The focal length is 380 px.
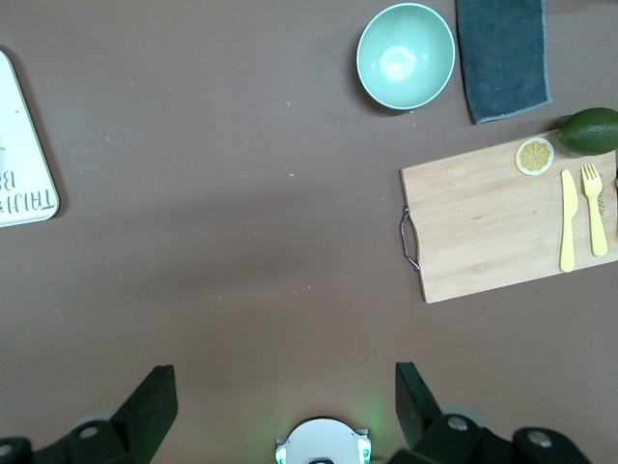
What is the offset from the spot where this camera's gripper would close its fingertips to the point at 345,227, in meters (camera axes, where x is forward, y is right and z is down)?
(0.453, 0.067, -0.069)

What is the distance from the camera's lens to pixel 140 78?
1.820ft

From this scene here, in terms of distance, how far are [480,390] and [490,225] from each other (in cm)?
32.3

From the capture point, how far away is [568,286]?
2.113 ft

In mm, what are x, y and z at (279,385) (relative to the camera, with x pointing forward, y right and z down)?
(699, -59, 285)

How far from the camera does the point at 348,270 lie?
637 mm

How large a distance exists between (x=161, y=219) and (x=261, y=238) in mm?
166

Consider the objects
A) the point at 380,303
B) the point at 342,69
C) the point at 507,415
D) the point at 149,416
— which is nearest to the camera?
the point at 149,416

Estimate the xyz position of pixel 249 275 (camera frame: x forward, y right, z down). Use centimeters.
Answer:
(63.9, -10.5, 7.1)

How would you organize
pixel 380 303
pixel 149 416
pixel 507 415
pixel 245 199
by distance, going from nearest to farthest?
pixel 149 416
pixel 245 199
pixel 380 303
pixel 507 415

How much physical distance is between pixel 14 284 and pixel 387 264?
25.48 inches

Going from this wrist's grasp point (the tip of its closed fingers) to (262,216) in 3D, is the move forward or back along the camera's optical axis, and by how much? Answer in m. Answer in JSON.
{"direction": "forward", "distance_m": 0.448}

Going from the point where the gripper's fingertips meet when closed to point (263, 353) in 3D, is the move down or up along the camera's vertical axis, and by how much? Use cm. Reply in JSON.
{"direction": "down", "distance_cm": 15.9}

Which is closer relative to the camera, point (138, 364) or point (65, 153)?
point (65, 153)

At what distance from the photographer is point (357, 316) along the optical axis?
26.00 inches

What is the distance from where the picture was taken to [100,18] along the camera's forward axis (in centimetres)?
53.2

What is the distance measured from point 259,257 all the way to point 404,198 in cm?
25.8

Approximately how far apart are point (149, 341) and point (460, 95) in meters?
0.669

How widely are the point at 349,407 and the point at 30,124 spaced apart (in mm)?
724

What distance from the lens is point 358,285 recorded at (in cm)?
64.4

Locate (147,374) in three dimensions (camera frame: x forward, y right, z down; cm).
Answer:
(69.4, -30.6, 26.4)

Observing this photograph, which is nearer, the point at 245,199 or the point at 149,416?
the point at 149,416

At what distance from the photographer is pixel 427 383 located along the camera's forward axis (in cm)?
69.8

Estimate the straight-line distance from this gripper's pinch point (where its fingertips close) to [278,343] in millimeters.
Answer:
533

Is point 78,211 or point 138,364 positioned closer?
point 78,211

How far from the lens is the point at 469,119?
571 millimetres

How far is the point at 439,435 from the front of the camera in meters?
0.099
